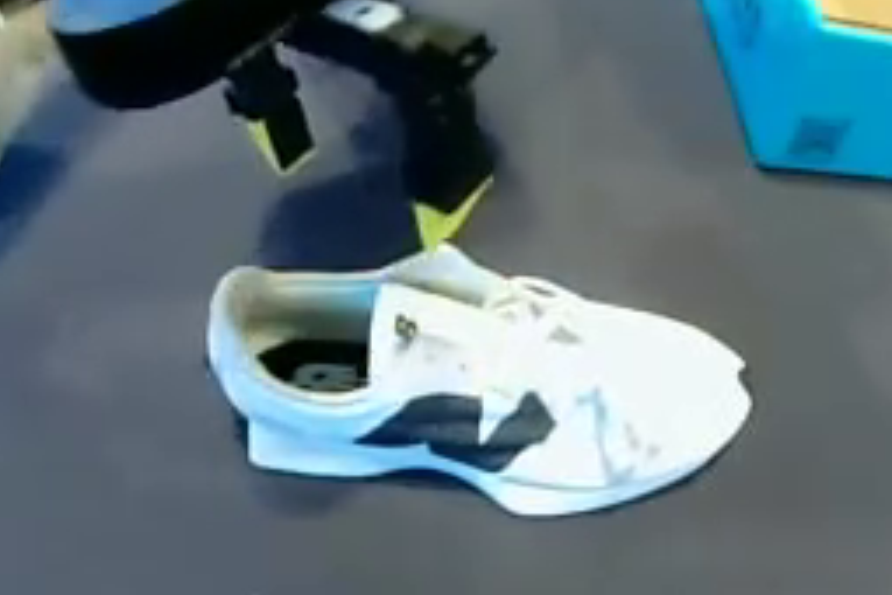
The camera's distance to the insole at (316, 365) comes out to 40 cm.
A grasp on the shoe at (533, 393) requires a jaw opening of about 11 cm.
